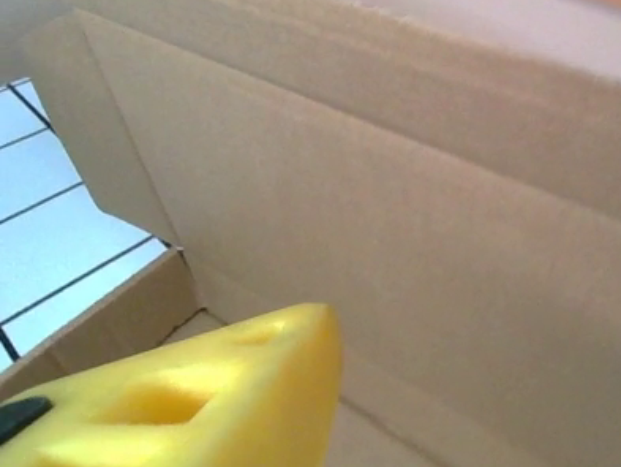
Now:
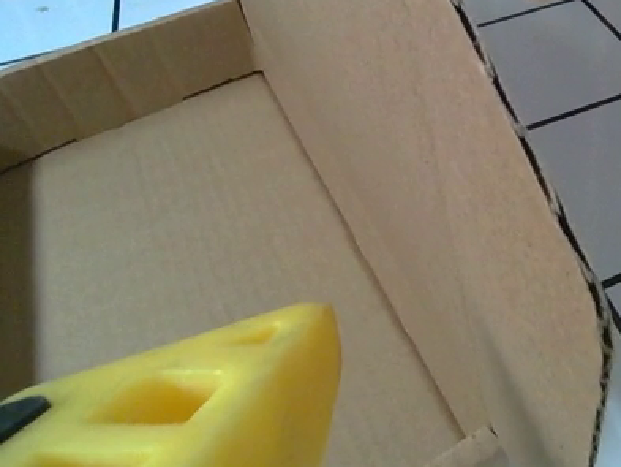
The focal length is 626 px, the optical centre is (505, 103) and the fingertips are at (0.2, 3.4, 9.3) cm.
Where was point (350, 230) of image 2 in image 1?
[378, 421]
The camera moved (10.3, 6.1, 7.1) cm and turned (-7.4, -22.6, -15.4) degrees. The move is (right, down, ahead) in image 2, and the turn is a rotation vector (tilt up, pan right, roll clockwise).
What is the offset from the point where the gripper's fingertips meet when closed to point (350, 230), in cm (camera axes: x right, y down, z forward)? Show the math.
In image 1: (378, 421)
Lens distortion: small
With the camera's turn undone = (378, 421) rotated by (7.4, 22.6, 15.4) degrees = (561, 310)
Shift in x = 561 - 350 = 211 px
Pixels from centre = 561 - 505 = 56 px
Depth = (focal length * move right - pixels from centre * move ahead) / shift = (626 * 10.3 - 56 * 7.1) / 211 = (6447.8 - 397.6) / 211 = 6050.2 / 211 = 28.7 cm
Right of the camera = (x - centre x) * depth / focal length = (350 - 505) * 28.7 / 626 = -7.1 cm
Down from the camera = (y - centre y) * depth / focal length = (230 - 103) * 28.7 / 626 = 5.8 cm
From the fingertips = (right, down, depth) - fingertips = (-7.1, 5.8, 28.7) - (0.2, 3.4, 9.3) = (-7.3, 2.4, 19.4) cm
Between the fingers? no
